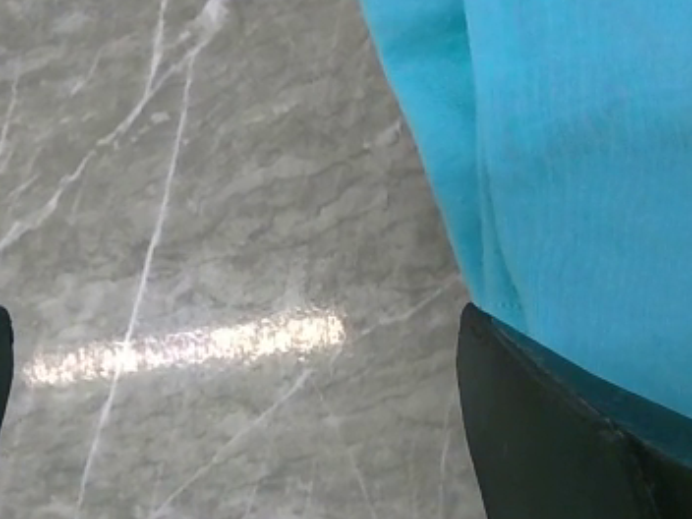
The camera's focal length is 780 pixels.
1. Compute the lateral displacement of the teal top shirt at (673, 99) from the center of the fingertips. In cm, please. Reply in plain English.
10.7 cm right or so.
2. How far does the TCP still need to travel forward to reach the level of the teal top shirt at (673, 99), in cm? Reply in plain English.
About 6.6 cm.
